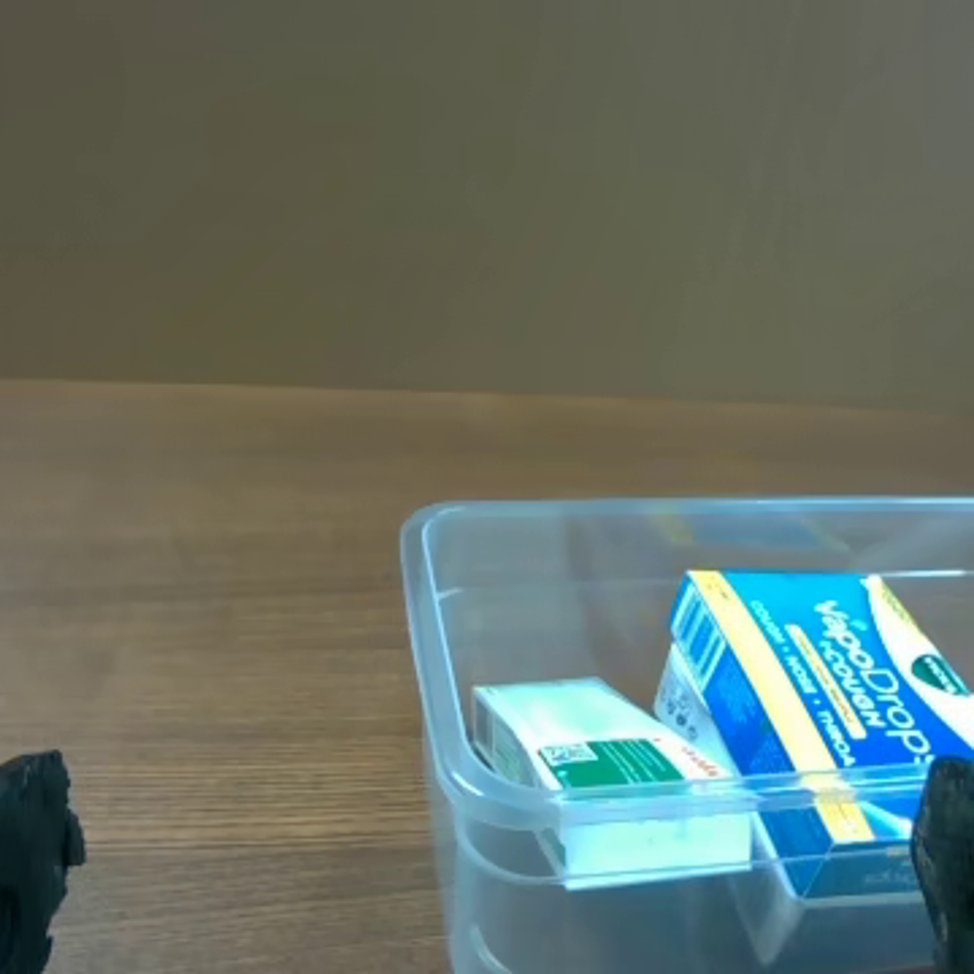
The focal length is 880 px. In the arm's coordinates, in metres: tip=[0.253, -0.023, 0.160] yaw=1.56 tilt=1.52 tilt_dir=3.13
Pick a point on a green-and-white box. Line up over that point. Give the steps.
Green-and-white box: at (580, 750)
Where the gripper would land: below the image
Error right in the image ≈ 0.033 m
Error up in the image ≈ 0.112 m
Image right, in the arm's axes = (cos(yaw), sin(yaw)) = (cos(1.56), sin(1.56)) = (0.011, 1.000)
Image up, in the arm's axes = (-sin(yaw), cos(yaw)) = (-1.000, 0.011)
Move = error right · image right + error up · image up = 0.033 · (0.011, 1.000) + 0.112 · (-1.000, 0.011) = (-0.112, 0.034) m
Target = tip + move = (0.253, -0.023) + (-0.112, 0.034) = (0.141, 0.011) m
Distance to move = √((-0.112)² + 0.034²) = 0.117 m
Lined up to begin with (within 0.02 m)? 0.117 ≥ 0.02, so no
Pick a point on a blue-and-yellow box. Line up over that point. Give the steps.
Blue-and-yellow box: at (810, 688)
Where the gripper would land: below the image
Error right in the image ≈ 0.104 m
Error up in the image ≈ 0.137 m
Image right, in the arm's axes = (cos(yaw), sin(yaw)) = (cos(1.56), sin(1.56)) = (0.011, 1.000)
Image up, in the arm's axes = (-sin(yaw), cos(yaw)) = (-1.000, 0.011)
Move = error right · image right + error up · image up = 0.104 · (0.011, 1.000) + 0.137 · (-1.000, 0.011) = (-0.136, 0.106) m
Target = tip + move = (0.253, -0.023) + (-0.136, 0.106) = (0.117, 0.083) m
Distance to move = √((-0.136)² + 0.106²) = 0.172 m
Lined up to begin with (within 0.02 m)? 0.172 ≥ 0.02, so no
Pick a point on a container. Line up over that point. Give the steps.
Container: at (447, 680)
Where the gripper would land: below the image
Error right in the image ≈ -0.006 m
Error up in the image ≈ 0.109 m
Image right, in the arm's axes = (cos(yaw), sin(yaw)) = (cos(1.56), sin(1.56)) = (0.011, 1.000)
Image up, in the arm's axes = (-sin(yaw), cos(yaw)) = (-1.000, 0.011)
Move = error right · image right + error up · image up = -0.006 · (0.011, 1.000) + 0.109 · (-1.000, 0.011) = (-0.109, -0.005) m
Target = tip + move = (0.253, -0.023) + (-0.109, -0.005) = (0.144, -0.028) m
Distance to move = √((-0.109)² + (-0.005)²) = 0.109 m
Lined up to begin with (within 0.02 m)? 0.109 ≥ 0.02, so no
